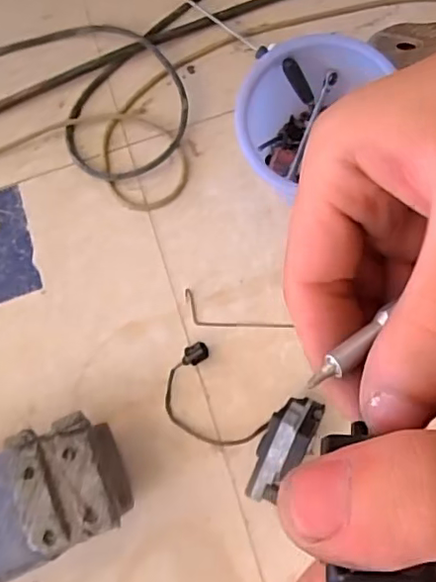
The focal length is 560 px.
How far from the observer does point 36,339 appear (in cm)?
77.2

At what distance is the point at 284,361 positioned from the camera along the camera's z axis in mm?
717

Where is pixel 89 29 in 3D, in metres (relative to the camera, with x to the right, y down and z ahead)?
(-0.182, -0.383, 0.819)

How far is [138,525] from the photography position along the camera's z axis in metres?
0.721

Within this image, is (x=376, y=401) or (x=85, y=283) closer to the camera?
(x=376, y=401)

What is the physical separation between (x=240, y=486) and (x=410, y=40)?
1.958 ft

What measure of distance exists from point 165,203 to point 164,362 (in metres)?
0.206

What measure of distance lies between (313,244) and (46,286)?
680 millimetres

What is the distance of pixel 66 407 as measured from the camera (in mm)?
751

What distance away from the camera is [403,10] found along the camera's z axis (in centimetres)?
74.8

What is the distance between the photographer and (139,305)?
2.478 ft

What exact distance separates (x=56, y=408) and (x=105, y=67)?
45.4 centimetres

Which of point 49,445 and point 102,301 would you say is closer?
point 49,445

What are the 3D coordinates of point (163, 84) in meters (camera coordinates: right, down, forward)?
(-0.074, -0.296, 0.792)

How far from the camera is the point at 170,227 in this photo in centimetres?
76.4

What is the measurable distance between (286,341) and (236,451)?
0.139 metres

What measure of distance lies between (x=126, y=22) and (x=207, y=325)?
469 mm

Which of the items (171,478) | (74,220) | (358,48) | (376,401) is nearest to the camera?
(376,401)

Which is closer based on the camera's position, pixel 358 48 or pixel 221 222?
pixel 358 48

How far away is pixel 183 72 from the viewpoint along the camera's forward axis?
80.3 centimetres

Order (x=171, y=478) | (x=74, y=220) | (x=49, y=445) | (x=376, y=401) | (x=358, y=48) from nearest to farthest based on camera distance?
1. (x=376, y=401)
2. (x=358, y=48)
3. (x=49, y=445)
4. (x=171, y=478)
5. (x=74, y=220)

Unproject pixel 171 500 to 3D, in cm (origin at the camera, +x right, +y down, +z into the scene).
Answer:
(-4.5, 23.7, 71.8)

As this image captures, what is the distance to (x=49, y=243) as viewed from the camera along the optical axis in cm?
79.4
